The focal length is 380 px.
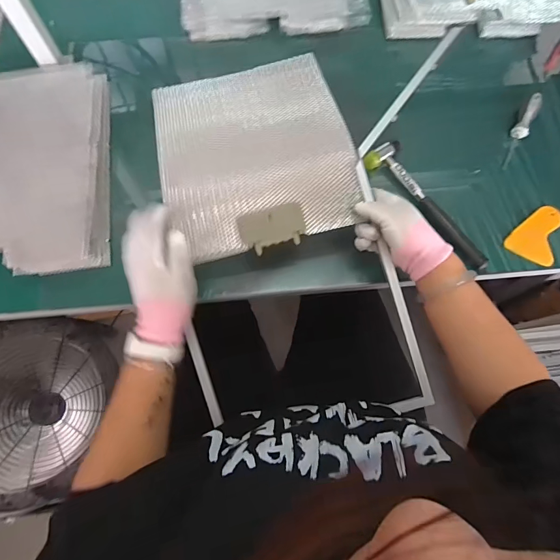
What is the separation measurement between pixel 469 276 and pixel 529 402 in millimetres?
155

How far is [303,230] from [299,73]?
286mm

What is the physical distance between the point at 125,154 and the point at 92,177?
0.409m

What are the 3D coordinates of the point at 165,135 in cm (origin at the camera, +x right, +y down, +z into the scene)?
(-17.2, -21.8, 57.7)

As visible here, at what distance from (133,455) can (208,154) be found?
1.326 feet

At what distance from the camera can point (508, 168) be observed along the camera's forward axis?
81.8 cm

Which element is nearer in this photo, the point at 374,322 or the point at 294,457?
the point at 294,457

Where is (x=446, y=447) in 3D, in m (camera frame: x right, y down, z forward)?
(0.140, 0.141, 0.321)

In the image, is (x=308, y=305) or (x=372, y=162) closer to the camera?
(x=372, y=162)

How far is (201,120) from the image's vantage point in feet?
1.950

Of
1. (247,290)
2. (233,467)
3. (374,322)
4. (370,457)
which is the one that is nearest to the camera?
(233,467)

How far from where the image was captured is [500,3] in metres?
0.652

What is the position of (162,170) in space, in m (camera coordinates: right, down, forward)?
(-0.168, -0.157, 0.548)

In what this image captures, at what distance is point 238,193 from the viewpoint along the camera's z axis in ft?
1.740

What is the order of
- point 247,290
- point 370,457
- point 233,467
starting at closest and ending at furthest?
1. point 233,467
2. point 370,457
3. point 247,290

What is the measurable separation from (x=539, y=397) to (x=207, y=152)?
1.688ft

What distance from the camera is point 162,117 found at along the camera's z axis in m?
0.596

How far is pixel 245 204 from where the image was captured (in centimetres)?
52.4

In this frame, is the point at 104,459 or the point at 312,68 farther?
the point at 312,68

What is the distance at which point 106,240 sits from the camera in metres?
0.560

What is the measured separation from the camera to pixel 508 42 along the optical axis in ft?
2.348

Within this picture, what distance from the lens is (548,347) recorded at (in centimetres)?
84.9

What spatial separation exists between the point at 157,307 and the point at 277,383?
378 millimetres
